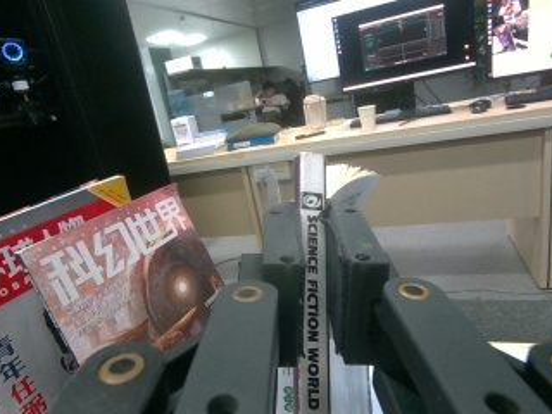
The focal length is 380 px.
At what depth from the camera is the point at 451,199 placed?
1.507m

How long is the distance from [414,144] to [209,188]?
93.9cm

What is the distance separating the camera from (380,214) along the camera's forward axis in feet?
5.299

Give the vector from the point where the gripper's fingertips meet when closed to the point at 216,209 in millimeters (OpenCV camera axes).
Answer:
(-299, 6, 1728)

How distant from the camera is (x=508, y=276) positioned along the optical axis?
65.77 inches

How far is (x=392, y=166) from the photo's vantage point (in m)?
1.519

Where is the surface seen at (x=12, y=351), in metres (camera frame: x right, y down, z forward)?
(-0.216, 0.119, 0.306)

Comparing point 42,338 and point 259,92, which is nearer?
point 42,338

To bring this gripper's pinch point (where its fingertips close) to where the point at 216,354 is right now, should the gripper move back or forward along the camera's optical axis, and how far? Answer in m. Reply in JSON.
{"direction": "back", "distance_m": 0.057}

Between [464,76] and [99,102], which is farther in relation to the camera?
[464,76]

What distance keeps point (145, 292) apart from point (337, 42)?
173.7 centimetres

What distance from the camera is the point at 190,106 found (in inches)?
201.86

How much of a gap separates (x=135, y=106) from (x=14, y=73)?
1.210 feet

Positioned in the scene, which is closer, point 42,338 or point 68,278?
point 68,278

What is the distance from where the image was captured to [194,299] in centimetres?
39.7

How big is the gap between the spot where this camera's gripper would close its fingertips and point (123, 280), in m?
0.271

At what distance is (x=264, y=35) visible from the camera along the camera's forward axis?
15.538ft

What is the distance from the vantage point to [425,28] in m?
1.678

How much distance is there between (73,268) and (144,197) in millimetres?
105

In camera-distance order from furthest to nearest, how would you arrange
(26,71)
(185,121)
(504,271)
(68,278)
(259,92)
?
(259,92) → (185,121) → (504,271) → (26,71) → (68,278)

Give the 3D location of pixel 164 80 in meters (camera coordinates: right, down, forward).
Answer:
(-1.464, -1.671, 4.939)

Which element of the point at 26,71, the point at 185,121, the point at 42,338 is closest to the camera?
the point at 42,338

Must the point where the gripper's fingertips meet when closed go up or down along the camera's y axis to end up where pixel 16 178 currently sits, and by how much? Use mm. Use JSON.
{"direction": "up", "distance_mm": 98}

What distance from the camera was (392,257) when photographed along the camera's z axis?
6.658 feet

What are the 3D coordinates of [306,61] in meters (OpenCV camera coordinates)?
(0.343, -1.650, 4.247)

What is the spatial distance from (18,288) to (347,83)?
1.771 meters

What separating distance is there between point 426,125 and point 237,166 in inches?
32.02
